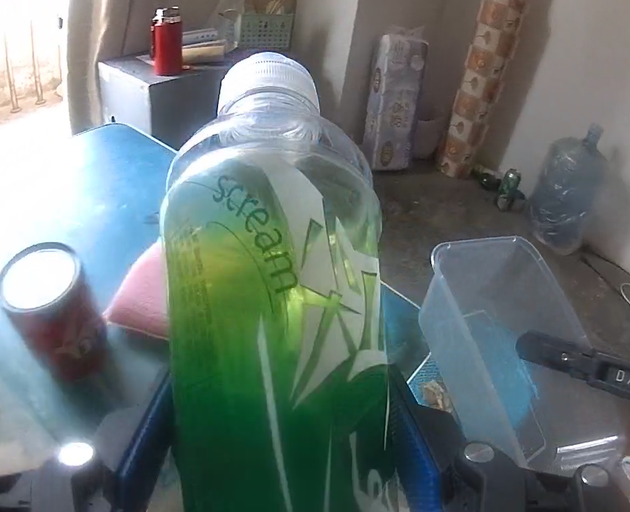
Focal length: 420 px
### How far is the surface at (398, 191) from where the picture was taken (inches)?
59.0 in.

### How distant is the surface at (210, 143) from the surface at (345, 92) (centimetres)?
141.1 cm.

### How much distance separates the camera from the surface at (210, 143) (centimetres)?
11.8 cm.

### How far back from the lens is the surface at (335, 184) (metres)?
0.114 m.

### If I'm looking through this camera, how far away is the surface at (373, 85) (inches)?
56.2 in.

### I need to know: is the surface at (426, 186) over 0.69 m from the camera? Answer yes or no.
Yes.

